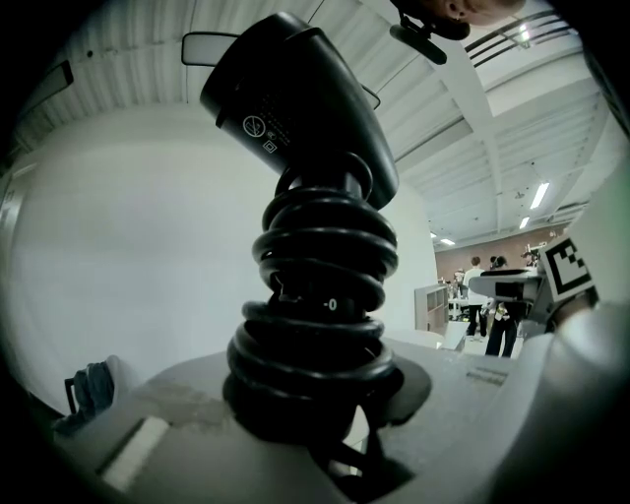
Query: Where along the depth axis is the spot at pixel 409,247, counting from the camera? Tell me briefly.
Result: Along the camera's viewing axis, the spot at pixel 409,247 is 65.0in out.
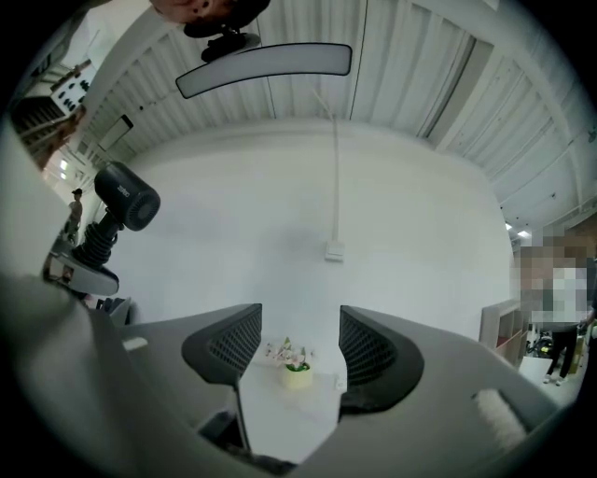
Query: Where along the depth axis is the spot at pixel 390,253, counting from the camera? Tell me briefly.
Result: Along the camera's viewing axis, the spot at pixel 390,253 is 26.1in out.
